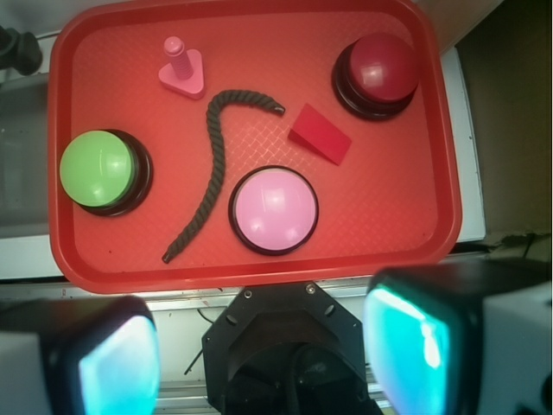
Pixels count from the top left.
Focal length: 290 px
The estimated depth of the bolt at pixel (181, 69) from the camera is 0.272 meters.
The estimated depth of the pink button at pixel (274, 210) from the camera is 0.254 meters.
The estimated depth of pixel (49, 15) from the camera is 0.289 meters.
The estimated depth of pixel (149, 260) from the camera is 0.284 meters.
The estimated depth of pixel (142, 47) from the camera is 0.296 meters.
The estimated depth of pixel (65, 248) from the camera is 0.275 meters.
